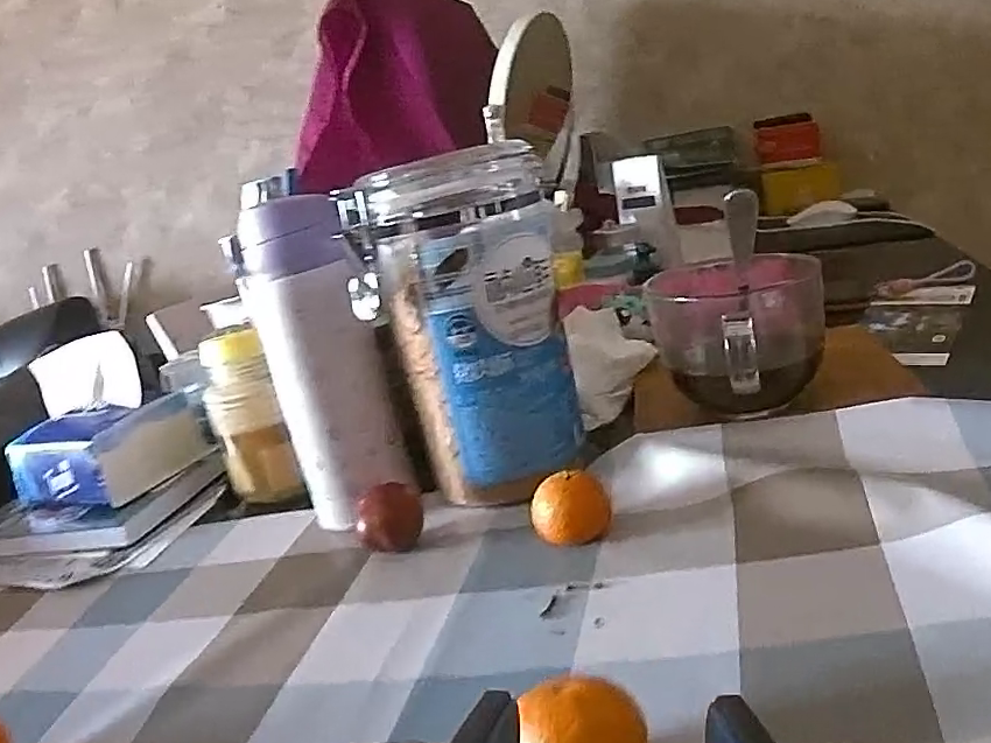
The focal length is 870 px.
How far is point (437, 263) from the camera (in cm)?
41.5
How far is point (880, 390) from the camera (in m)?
0.48
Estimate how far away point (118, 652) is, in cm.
39.8
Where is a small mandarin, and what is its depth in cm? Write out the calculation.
Pixel: (571, 506)
Opposite edges: (529, 507), (612, 507)
Span in pixels = 612 - 529 = 83 px
True span ~ 3.9 cm
Distance = focal length * true span / span in pixels = 870 * 3.9 / 83 = 40.9 cm
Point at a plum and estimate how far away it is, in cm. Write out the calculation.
Pixel: (391, 517)
Opposite edges: (388, 553), (391, 482)
Span in pixels = sqrt((391 - 388)**2 + (553 - 482)**2) = 71 px
True span ~ 3.7 cm
Distance = focal length * true span / span in pixels = 870 * 3.7 / 71 = 45.3 cm
